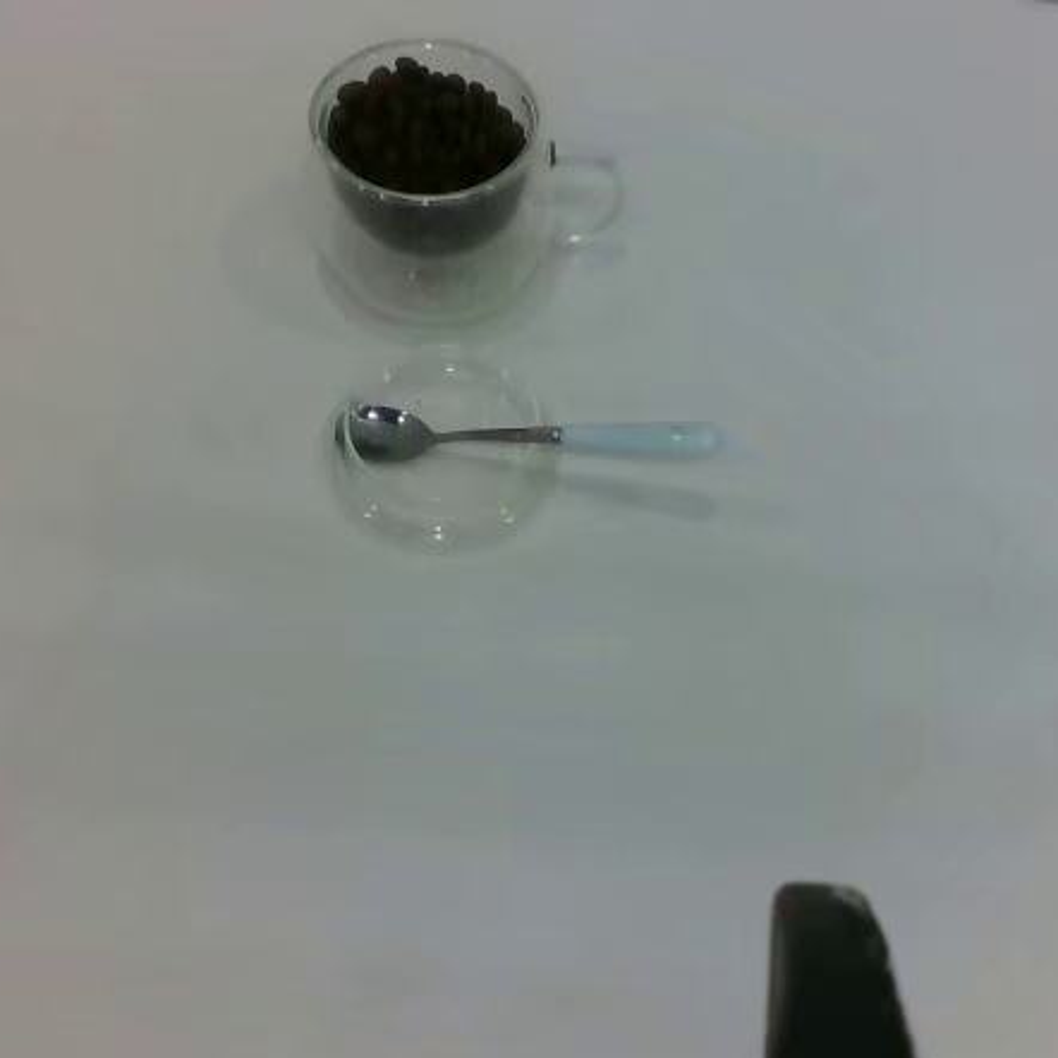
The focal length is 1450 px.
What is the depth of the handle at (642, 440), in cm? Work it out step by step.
True span: about 6.2 cm
Endpoints: (561, 440), (721, 440)
Span in pixels = 721 - 561 = 160 px
Distance = focal length * true span / span in pixels = 1450 * 6.2 / 160 = 56.2 cm
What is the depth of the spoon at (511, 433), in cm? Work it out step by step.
True span: about 14.8 cm
Endpoints: (336, 433), (721, 433)
Span in pixels = 721 - 336 = 385 px
Distance = focal length * true span / span in pixels = 1450 * 14.8 / 385 = 55.7 cm
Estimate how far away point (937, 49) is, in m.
0.683
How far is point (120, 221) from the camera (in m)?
0.607
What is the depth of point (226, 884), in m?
0.471
